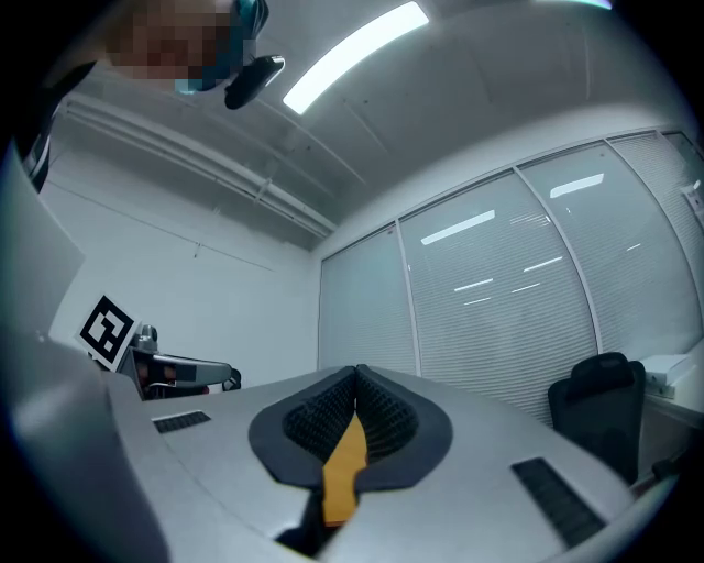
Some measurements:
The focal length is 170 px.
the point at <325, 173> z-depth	2.41 metres
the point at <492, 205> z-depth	1.01 metres
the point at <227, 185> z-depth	1.46 metres
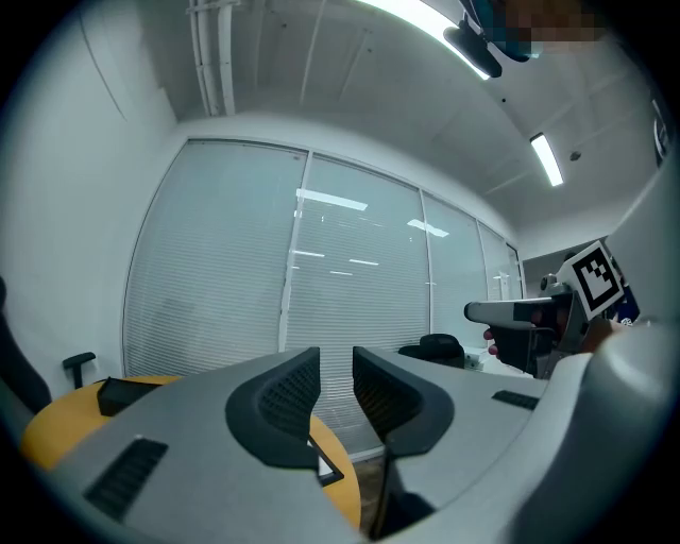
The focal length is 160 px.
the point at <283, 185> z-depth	1.08 metres
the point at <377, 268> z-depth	1.20 metres
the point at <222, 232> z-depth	0.89 metres
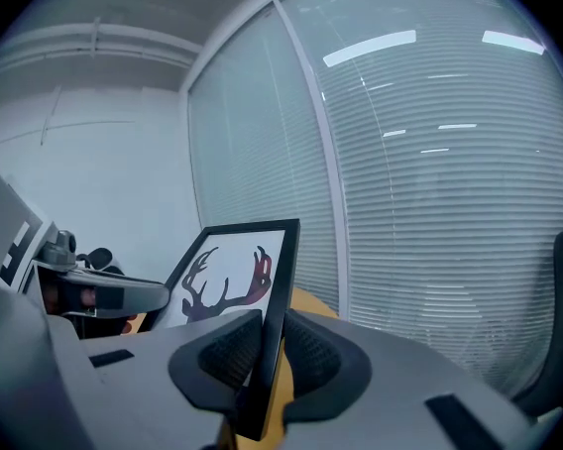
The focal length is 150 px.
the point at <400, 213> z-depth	0.41 metres
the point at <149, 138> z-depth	1.03 metres
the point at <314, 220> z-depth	0.59 metres
